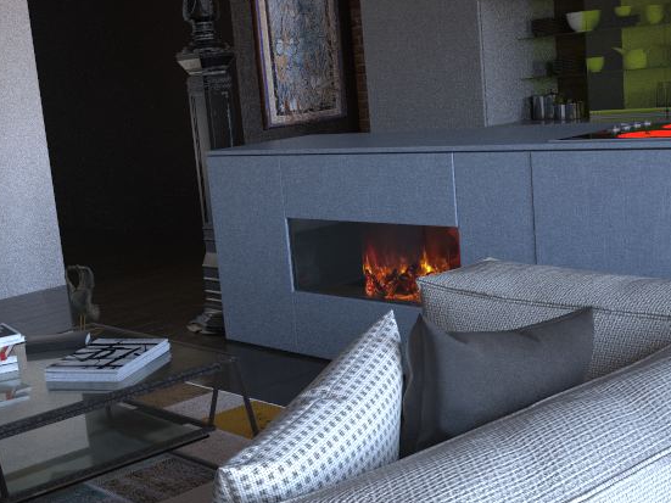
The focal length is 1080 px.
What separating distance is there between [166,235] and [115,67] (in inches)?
55.2

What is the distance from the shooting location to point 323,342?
4255 mm

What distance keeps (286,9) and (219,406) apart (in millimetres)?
4379

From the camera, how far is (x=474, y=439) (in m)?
1.38

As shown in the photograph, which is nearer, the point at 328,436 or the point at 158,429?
the point at 328,436

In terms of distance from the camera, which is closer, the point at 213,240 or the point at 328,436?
the point at 328,436

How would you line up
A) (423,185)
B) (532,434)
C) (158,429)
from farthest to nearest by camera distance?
(423,185) → (158,429) → (532,434)

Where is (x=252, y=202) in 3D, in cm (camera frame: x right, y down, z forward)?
(-34, -20, 442)

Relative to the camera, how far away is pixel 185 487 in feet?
9.94

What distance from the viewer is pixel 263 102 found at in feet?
24.5

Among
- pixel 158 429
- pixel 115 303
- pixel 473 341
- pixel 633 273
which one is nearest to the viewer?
pixel 473 341

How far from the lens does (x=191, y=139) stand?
7868mm

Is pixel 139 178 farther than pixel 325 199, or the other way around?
pixel 139 178

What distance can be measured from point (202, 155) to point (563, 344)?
3.39 metres

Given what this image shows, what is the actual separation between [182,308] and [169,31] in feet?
9.90

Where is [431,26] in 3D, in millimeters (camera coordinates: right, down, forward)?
(567, -1343, 6578)

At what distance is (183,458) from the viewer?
3.23 m

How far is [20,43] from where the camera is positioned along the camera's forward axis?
624cm

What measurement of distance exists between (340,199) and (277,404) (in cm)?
81

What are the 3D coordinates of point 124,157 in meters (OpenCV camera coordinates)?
(-1.69, -0.75, 8.58)

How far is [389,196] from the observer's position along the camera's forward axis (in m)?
3.85

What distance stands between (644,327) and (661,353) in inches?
12.5

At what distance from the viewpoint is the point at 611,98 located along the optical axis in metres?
6.18
